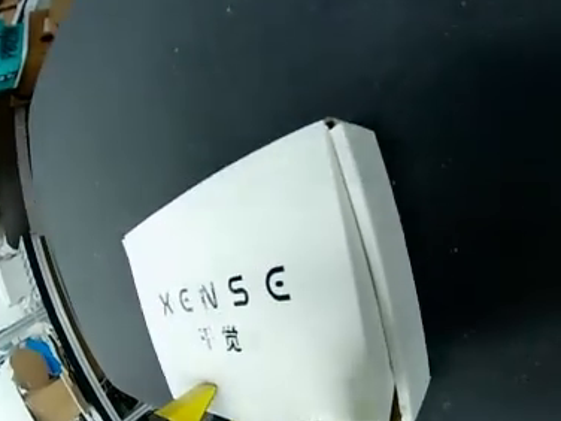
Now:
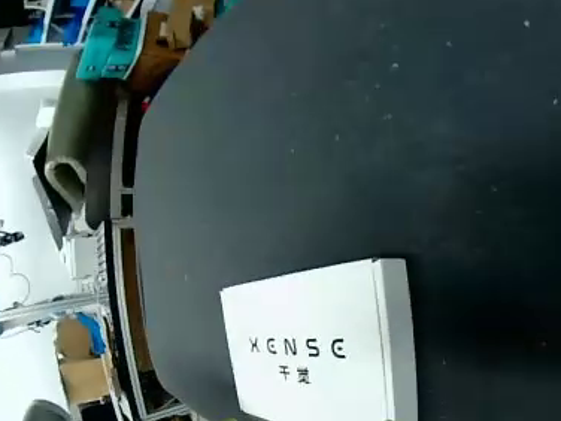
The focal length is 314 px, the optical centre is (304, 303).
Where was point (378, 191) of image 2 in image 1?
[295, 46]
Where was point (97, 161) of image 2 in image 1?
[5, 178]
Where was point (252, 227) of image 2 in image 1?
[147, 160]
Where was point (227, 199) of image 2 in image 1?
[115, 142]
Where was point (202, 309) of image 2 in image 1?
[121, 286]
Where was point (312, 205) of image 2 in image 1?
[211, 98]
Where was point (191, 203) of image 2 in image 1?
[83, 168]
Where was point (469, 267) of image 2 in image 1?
[455, 105]
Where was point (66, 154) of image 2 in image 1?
out of view
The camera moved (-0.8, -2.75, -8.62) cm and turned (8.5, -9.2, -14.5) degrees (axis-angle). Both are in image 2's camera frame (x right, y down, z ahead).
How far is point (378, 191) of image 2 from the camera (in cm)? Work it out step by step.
Match in image 1: (295, 46)
Lens distortion: too large to triangulate
Depth ≈ 23.3 cm
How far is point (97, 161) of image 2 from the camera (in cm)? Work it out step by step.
Match in image 1: (5, 178)
Lens distortion: too large to triangulate
Depth ≈ 147.2 cm
